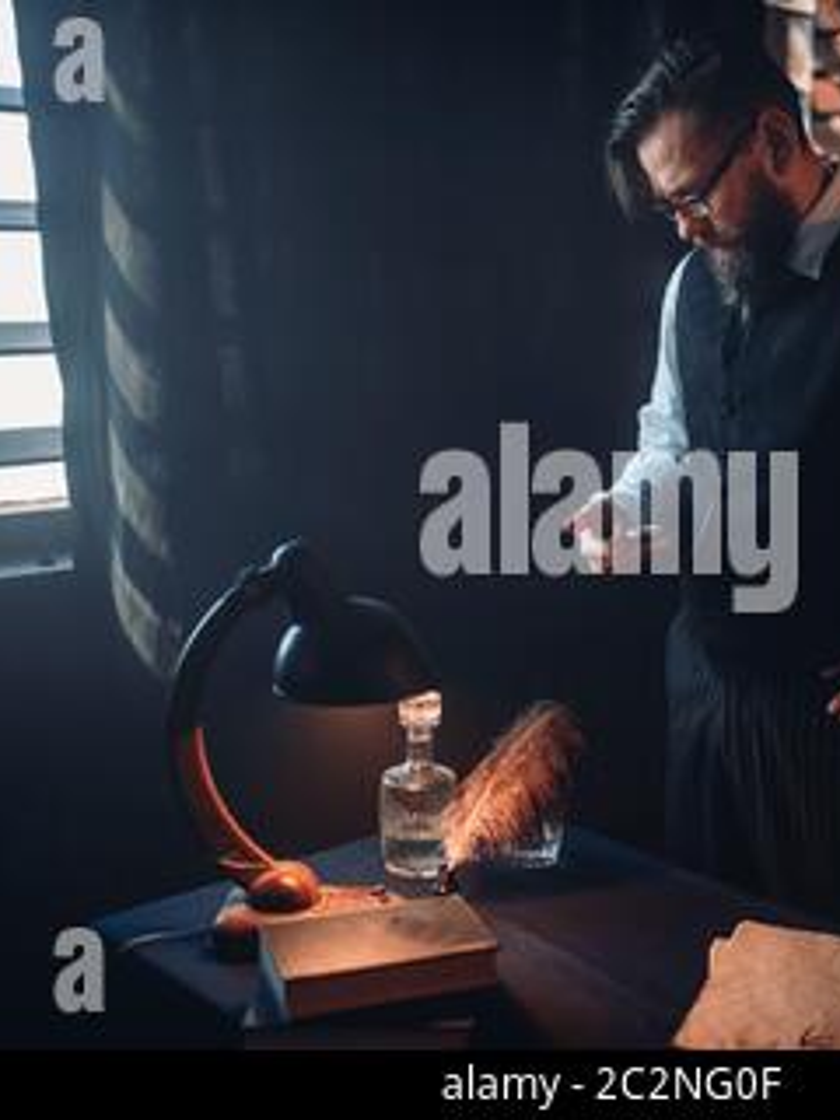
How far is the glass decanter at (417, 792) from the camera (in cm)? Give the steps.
Endpoints: (430, 691), (403, 891)
Real span ~ 25.2 cm
Apparent span = sqrt((430 - 403)**2 + (891 - 691)**2) = 202 px
Focal length ~ 1340 px
Distance from the camera = focal length * real span / apparent span = 1340 * 25.2 / 202 = 167.2 cm
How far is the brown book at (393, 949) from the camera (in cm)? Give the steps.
Endpoints: (263, 975), (495, 935)
Real span ~ 24.1 cm
Apparent span = sqrt((495 - 263)**2 + (975 - 935)**2) = 235 px
Distance from the camera = focal length * real span / apparent span = 1340 * 24.1 / 235 = 137.4 cm
